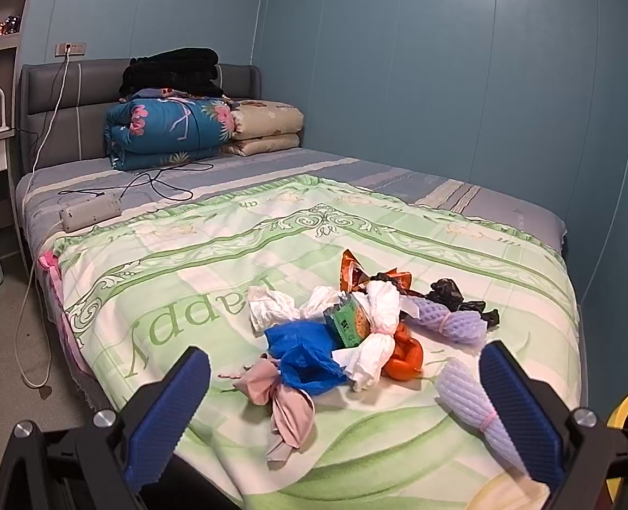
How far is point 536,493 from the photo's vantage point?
8.08 inches

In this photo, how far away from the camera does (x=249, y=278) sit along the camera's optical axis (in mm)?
573

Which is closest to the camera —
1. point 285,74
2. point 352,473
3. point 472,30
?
point 352,473

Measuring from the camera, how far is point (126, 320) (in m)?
0.422

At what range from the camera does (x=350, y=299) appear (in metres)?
0.361

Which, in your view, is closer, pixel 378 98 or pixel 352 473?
pixel 352 473

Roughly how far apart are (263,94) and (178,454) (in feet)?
8.747

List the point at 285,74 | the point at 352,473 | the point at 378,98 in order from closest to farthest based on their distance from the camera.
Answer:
the point at 352,473 < the point at 378,98 < the point at 285,74

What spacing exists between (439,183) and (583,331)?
3.566ft

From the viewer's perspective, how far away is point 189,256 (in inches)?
24.33

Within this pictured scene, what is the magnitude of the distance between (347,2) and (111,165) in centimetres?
180.1

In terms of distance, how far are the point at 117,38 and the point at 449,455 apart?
2431 millimetres

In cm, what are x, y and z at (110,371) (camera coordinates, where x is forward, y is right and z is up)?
(35.0, -26.3, -14.7)

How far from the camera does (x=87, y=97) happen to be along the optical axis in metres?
1.457

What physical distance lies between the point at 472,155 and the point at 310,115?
117.7cm

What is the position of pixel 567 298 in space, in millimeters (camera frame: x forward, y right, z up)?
(549, 529, -94)

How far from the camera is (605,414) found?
2.100ft

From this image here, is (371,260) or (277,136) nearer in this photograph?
(371,260)

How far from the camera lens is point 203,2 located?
6.059ft

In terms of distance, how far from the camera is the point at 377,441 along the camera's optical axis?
272mm

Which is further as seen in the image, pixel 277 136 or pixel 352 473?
pixel 277 136

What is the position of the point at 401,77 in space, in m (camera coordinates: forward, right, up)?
(1.758, 0.507, 1.072)

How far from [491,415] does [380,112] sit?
1979mm
